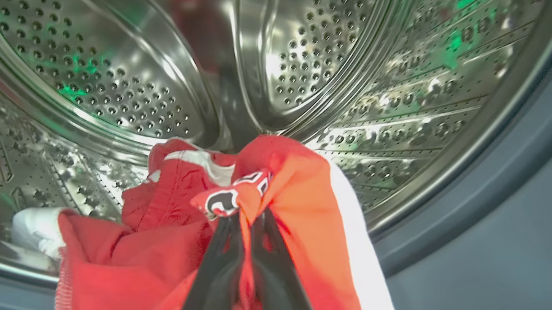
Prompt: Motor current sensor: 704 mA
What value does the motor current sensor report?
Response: The motor current sensor reports 704 mA.

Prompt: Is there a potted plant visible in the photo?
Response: No, there is not.

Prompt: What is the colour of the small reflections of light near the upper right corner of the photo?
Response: Green.

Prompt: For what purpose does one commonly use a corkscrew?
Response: A corkscrew is commonly used to remove the cork from a bottle.

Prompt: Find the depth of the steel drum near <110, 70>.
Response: 37.0 centimetres

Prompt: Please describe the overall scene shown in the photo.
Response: The photo shows the inside of a shiny, perforated metal drum, like that of a washing machine or dryer. Red and white fabric is bunched up in the foreground, with dark gripper fingers at the lower edge. A grey surface surrounds the opening on the right.

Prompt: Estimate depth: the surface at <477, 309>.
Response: 11.1 centimetres

